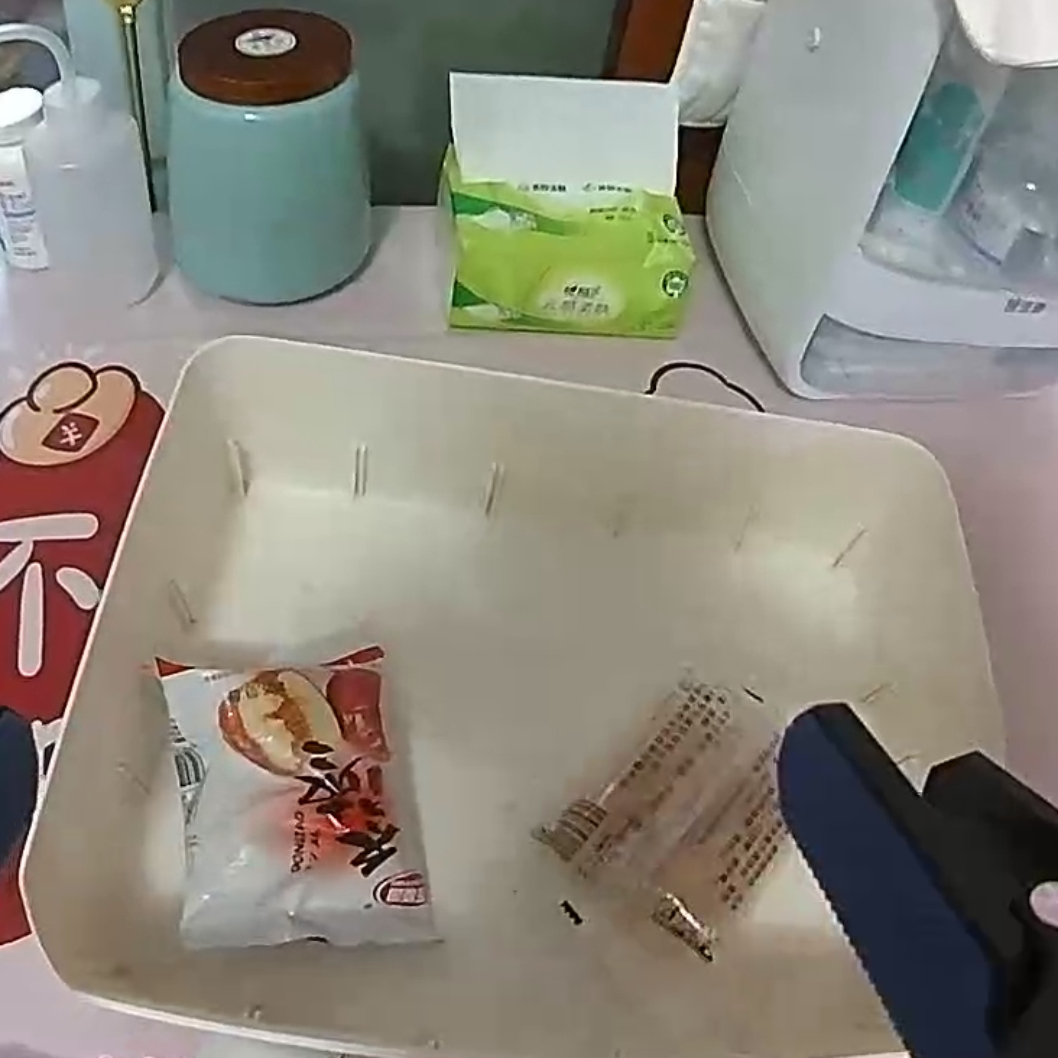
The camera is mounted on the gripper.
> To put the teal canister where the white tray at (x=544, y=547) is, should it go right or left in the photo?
right
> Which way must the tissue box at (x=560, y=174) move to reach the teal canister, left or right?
left
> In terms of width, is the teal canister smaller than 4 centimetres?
nope
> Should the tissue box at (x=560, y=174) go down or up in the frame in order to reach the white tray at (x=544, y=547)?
down
